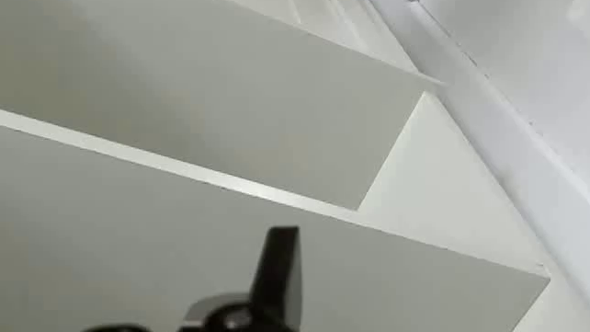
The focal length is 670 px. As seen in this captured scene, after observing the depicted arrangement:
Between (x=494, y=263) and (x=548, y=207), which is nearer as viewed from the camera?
(x=494, y=263)

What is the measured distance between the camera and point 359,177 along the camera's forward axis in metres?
0.629

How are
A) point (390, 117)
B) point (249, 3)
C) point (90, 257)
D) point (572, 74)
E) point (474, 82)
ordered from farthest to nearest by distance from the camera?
point (474, 82) → point (572, 74) → point (390, 117) → point (249, 3) → point (90, 257)

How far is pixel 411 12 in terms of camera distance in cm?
104.2

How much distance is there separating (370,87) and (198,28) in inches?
6.03

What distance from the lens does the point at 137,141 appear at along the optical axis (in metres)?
0.583

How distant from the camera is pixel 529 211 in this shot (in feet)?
2.168

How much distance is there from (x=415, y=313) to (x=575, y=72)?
0.399 m

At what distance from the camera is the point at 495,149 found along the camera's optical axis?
740mm

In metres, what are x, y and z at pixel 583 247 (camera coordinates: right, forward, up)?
(0.258, 0.582, -0.073)

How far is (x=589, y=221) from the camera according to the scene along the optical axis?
1.915ft

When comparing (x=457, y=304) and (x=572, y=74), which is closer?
(x=457, y=304)

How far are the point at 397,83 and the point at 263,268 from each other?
0.470m

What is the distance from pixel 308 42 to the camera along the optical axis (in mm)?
559

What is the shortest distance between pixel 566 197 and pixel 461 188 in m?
0.182

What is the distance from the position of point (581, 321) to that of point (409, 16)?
29.96 inches

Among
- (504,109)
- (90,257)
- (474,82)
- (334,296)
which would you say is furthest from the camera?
(474,82)

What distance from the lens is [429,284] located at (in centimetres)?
37.3

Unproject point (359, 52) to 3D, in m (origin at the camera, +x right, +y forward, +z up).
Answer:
(0.056, 0.570, 0.096)

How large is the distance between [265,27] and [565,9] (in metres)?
0.357

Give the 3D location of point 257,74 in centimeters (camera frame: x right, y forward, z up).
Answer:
(-3.0, 56.7, 7.6)

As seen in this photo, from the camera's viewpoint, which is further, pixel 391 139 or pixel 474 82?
pixel 474 82

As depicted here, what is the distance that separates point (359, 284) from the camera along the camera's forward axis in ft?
1.196
